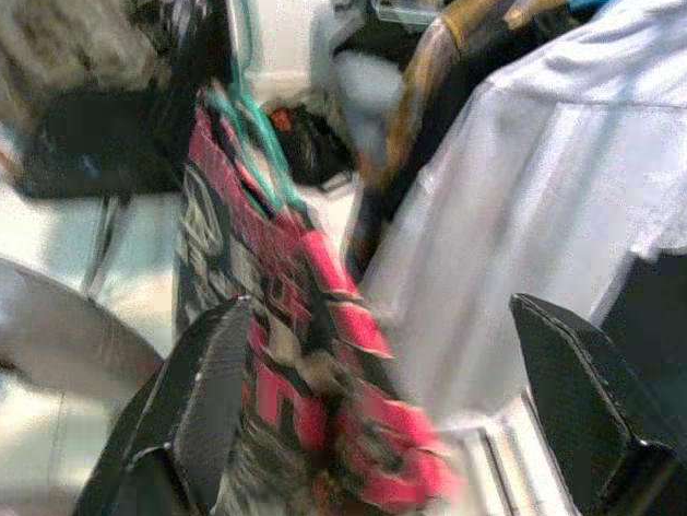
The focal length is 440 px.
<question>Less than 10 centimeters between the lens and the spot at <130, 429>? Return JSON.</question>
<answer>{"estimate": true}</answer>
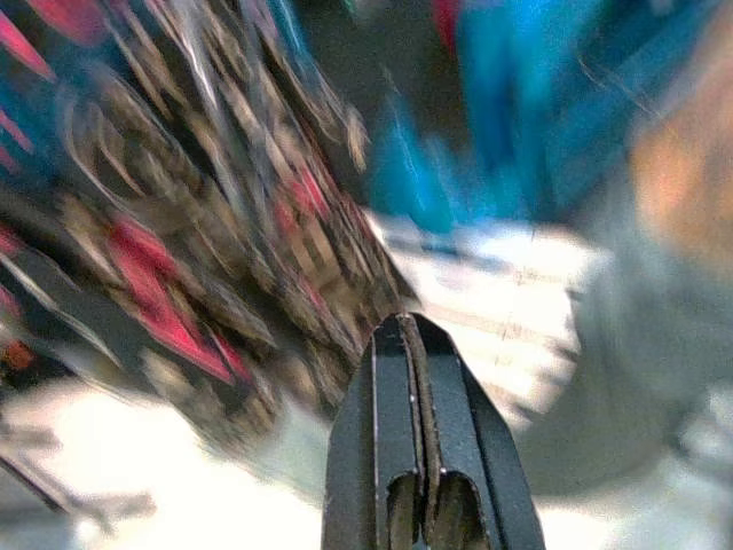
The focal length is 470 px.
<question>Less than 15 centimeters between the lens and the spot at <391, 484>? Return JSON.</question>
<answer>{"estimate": true}</answer>
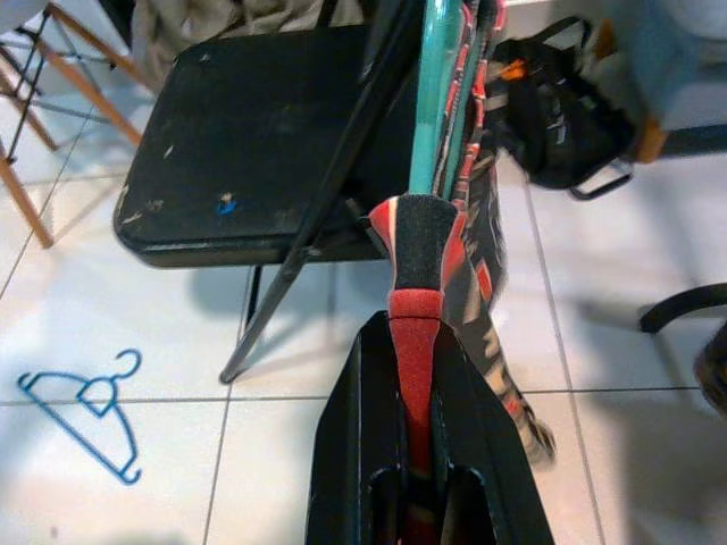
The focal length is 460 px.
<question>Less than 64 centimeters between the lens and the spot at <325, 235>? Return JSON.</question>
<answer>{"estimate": true}</answer>
